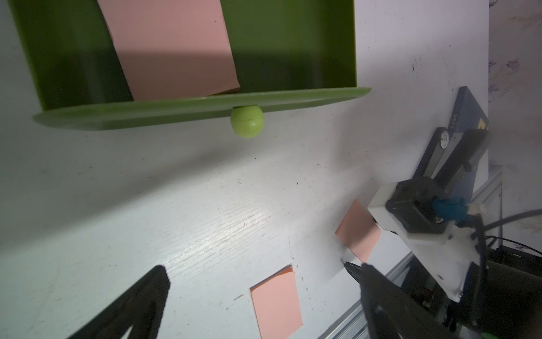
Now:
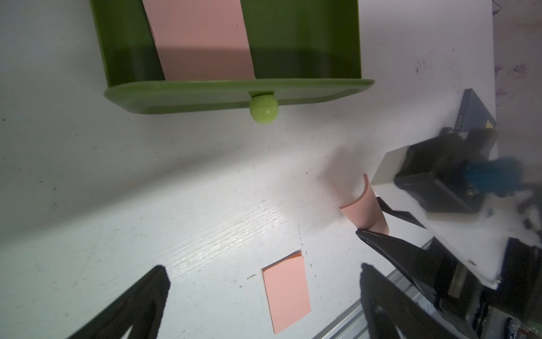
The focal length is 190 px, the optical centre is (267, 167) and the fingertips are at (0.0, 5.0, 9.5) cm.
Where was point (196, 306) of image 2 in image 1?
[177, 335]
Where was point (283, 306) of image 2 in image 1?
[273, 323]
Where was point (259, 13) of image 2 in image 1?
[242, 10]
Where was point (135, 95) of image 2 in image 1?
[74, 120]
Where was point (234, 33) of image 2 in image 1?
[212, 33]
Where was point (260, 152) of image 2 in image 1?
[245, 164]
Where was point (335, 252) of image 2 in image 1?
[327, 262]
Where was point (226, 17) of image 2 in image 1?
[202, 15]
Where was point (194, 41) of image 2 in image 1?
[164, 43]
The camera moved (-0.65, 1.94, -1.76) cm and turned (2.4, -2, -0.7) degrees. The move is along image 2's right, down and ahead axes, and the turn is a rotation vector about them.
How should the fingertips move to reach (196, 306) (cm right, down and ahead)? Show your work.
Match in image 1: (177, 335)
Lens distortion: small
With the camera's turn undone = (177, 335) rotated by (-2.4, 2, 0.7) degrees = (180, 346)
Disparity in y = 346 − 306 = 40 px
Pixels from centre = 346 − 167 = 179 px
Depth = (focal length × move down − pixels from centre × move ahead) ÷ disparity = (190 × 1.94 − 179 × (-1.76)) ÷ 40 = (368.6 − (-315.04)) ÷ 40 = 683.64 ÷ 40 = 17.1 cm
Right of the camera ≈ -6.5 cm
Down from the camera ≈ 11.8 cm
Offset = (right, down, depth) − fingertips = (-6.5, 11.8, 17.1) − (0.0, 5.0, 9.5) = (-6.5, 6.8, 7.6) cm
Between the fingers? no
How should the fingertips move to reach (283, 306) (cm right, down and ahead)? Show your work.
Match in image 1: (273, 323)
Lens distortion: small
With the camera's turn undone = (273, 323) rotated by (-2.4, 2, 0.7) degrees = (278, 337)
Disparity in y = 337 − 306 = 31 px
Pixels from centre = 337 − 167 = 170 px
Depth = (focal length × move down − pixels from centre × move ahead) ÷ disparity = (190 × 1.94 − 170 × (-1.76)) ÷ 31 = (368.6 − (-299.2)) ÷ 31 = 667.8 ÷ 31 = 21.5 cm
Right of the camera ≈ 1.7 cm
Down from the camera ≈ 14.8 cm
Offset = (right, down, depth) − fingertips = (1.7, 14.8, 21.5) − (0.0, 5.0, 9.5) = (1.7, 9.8, 12.0) cm
Between the fingers? no
